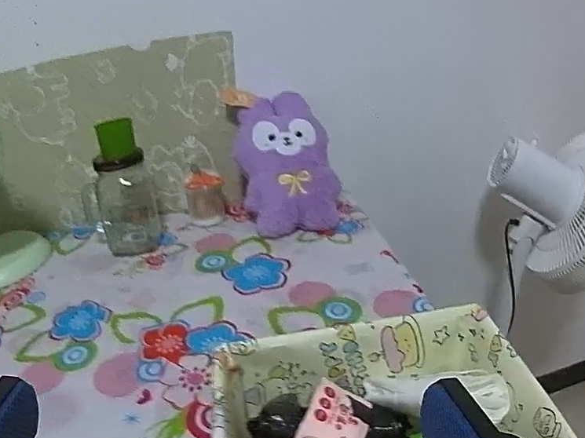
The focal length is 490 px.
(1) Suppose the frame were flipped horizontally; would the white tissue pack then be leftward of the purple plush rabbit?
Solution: yes
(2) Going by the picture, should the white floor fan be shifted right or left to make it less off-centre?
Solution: left
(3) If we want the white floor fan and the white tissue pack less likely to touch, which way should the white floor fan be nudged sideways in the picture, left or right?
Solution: right
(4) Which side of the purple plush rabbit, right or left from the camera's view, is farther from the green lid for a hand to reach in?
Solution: right
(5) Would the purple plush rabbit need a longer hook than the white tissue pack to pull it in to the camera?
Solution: yes
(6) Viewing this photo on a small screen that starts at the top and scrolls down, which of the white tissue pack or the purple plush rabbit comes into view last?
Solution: the white tissue pack
